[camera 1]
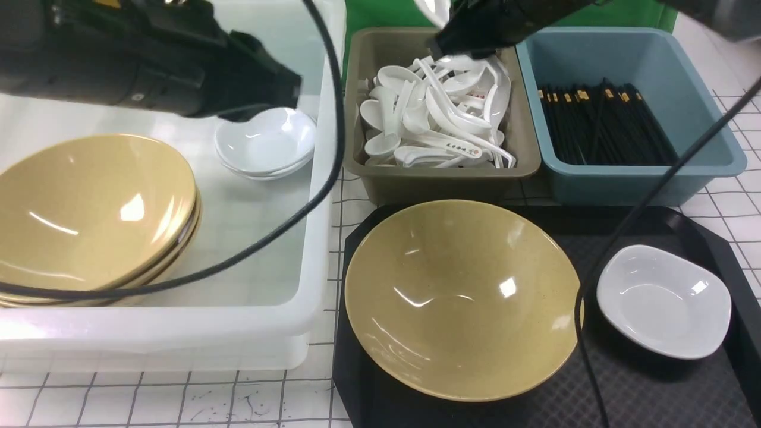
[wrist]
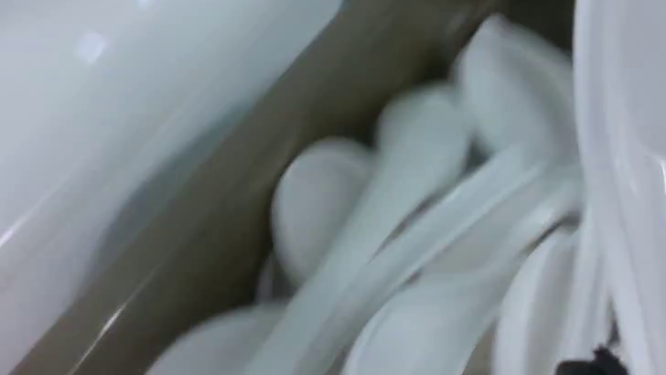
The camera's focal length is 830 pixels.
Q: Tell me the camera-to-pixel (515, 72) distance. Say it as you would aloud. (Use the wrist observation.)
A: thirty-two centimetres
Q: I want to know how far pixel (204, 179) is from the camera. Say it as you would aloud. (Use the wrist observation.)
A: twenty-six centimetres
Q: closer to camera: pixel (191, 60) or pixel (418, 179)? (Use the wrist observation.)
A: pixel (191, 60)
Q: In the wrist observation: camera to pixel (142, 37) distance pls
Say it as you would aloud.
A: twenty-two centimetres
